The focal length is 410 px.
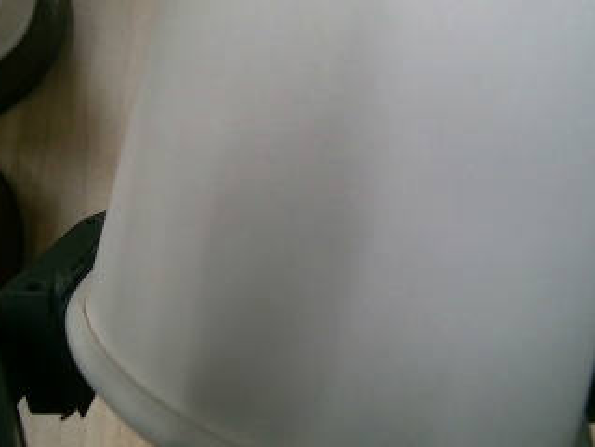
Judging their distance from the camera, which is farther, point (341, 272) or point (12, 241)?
point (12, 241)

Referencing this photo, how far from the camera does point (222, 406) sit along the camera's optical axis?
0.191ft

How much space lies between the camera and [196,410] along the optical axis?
5.9 cm

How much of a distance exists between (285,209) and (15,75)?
0.498ft

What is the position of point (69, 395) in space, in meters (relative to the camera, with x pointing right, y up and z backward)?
(-0.044, -0.033, -0.073)

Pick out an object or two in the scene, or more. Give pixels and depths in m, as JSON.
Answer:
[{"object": "cup wall", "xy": [370, 215], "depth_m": 0.056}]

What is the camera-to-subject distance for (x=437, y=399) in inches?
2.28

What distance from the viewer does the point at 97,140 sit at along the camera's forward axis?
16.1 cm

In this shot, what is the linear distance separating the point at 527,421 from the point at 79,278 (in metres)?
0.077

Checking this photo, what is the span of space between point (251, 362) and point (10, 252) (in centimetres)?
13.2

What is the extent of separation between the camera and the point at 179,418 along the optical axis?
0.059 m

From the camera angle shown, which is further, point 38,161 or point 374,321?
point 38,161

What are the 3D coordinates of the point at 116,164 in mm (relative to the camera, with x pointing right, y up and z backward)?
(-75, 24, -161)

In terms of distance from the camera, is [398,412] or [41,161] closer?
[398,412]

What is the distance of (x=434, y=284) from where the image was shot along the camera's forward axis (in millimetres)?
57

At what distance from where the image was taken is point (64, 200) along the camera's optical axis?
0.511 feet

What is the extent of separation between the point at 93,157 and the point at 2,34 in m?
0.053

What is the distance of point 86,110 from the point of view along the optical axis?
0.529 ft
